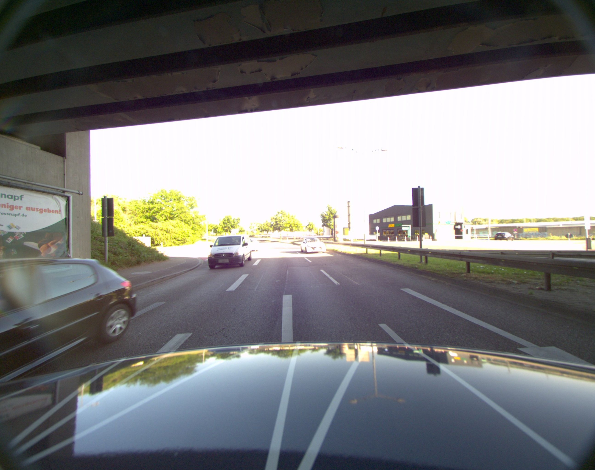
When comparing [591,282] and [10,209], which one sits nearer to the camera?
[591,282]

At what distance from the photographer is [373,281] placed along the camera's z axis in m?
7.27

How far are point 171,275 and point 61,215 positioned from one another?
165 inches

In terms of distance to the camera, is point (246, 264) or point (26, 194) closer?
point (26, 194)

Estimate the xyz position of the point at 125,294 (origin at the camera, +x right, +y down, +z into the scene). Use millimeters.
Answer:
(-3027, 988, 3646)

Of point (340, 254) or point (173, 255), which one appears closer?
point (340, 254)

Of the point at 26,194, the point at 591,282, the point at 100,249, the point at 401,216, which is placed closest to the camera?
the point at 591,282

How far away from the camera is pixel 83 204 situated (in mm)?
8212

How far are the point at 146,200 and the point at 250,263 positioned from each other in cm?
5577

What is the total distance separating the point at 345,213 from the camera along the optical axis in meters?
24.1

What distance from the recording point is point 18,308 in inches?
95.6

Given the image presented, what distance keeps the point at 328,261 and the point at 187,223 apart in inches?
1909

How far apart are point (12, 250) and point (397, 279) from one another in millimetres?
12090

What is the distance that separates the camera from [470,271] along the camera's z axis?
25.3 feet

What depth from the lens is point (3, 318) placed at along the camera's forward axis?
235cm

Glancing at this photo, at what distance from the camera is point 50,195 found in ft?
23.0

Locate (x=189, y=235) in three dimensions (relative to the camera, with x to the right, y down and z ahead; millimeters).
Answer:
(-24307, -350, 46448)

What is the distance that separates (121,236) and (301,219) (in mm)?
39949

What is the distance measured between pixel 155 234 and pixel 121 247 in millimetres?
33011

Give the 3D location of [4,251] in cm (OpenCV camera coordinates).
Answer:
(-835, 40, 593)

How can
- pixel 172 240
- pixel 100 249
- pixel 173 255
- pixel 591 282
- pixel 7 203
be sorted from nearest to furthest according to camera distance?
1. pixel 591 282
2. pixel 7 203
3. pixel 100 249
4. pixel 173 255
5. pixel 172 240

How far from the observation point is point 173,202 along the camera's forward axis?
53.1 metres

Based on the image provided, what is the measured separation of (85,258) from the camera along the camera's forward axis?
8262 millimetres
